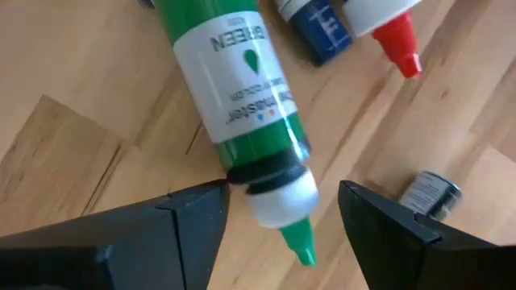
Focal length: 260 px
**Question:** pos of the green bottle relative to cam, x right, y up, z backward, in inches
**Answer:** (-0.6, 1.4, -3.2)

